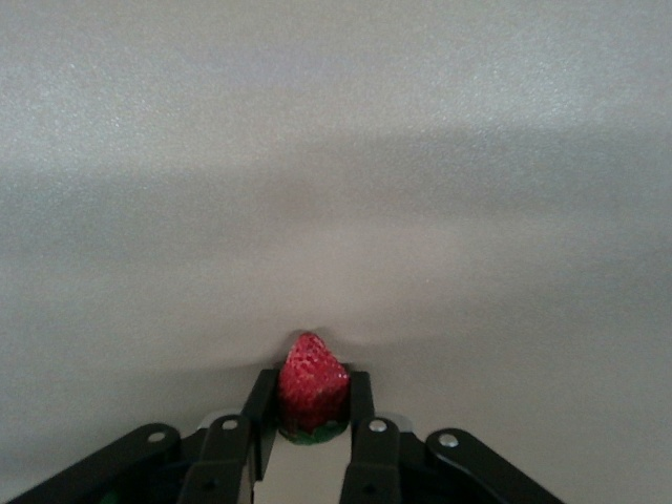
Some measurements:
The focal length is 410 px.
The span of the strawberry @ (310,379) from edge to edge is 2.5 centimetres.
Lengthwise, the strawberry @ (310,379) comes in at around 3.8 centimetres.
